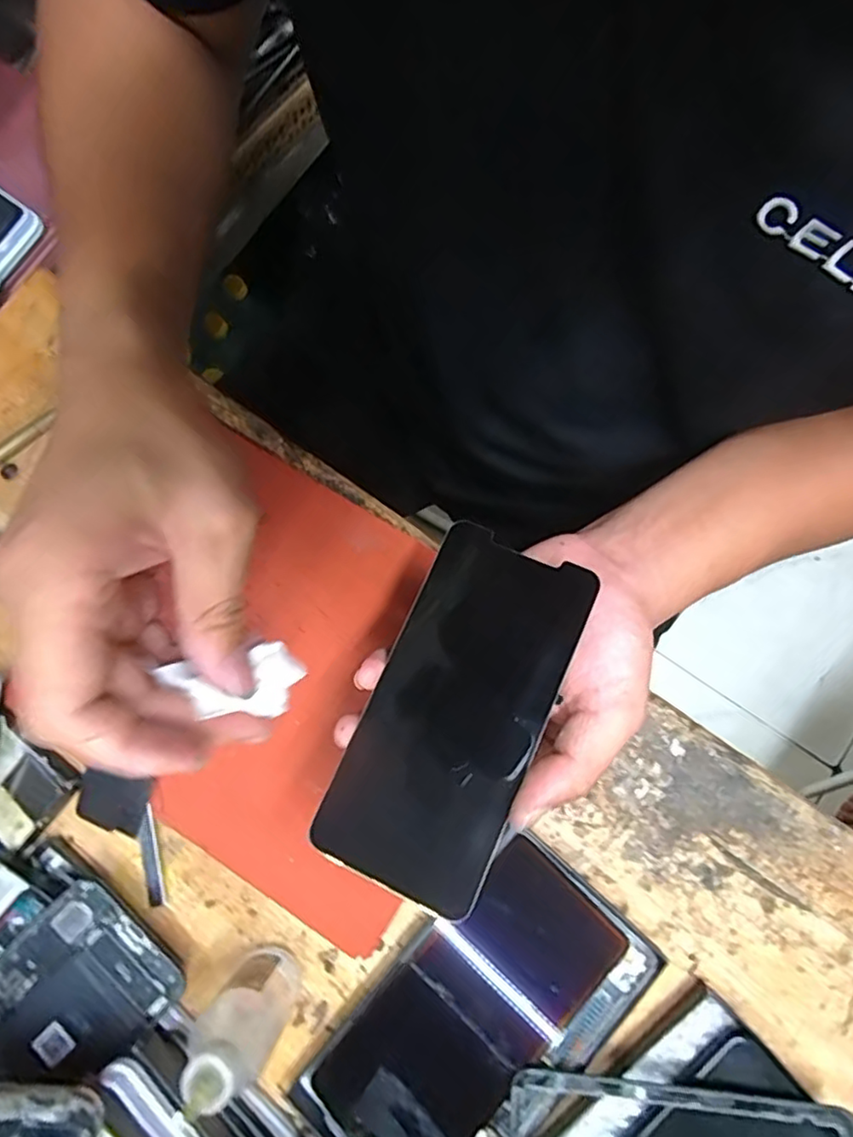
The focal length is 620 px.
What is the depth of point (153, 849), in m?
0.33
